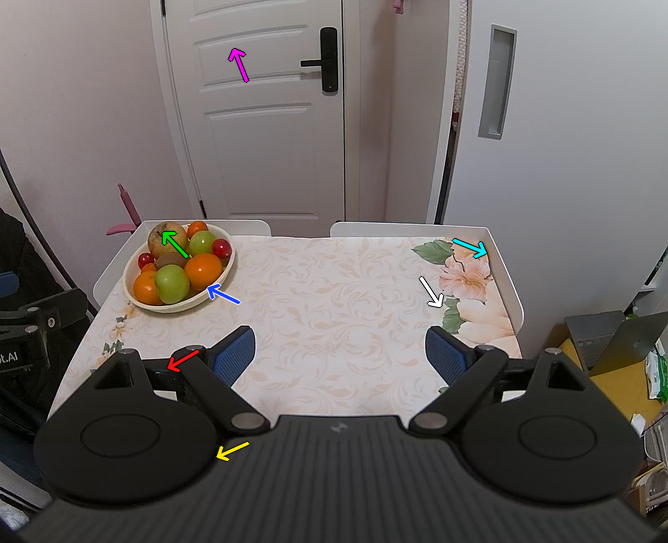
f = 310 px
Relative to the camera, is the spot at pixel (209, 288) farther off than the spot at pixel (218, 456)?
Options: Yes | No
Yes
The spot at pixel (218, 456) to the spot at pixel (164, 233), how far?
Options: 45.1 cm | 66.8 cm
45.1 cm
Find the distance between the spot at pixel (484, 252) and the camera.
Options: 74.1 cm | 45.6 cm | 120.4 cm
45.6 cm
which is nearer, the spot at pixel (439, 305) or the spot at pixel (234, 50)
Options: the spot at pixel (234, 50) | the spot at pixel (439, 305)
the spot at pixel (439, 305)
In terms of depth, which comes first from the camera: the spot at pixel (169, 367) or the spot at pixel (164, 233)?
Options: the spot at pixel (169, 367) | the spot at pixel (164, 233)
the spot at pixel (169, 367)
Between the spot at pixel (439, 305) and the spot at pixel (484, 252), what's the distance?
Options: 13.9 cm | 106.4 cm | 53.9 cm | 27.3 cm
13.9 cm
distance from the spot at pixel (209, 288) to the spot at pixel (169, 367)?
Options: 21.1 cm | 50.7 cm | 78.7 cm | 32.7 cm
32.7 cm
